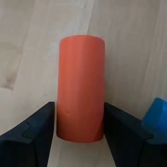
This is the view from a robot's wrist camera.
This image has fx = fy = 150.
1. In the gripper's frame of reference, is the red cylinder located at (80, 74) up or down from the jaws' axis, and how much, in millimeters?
up by 33
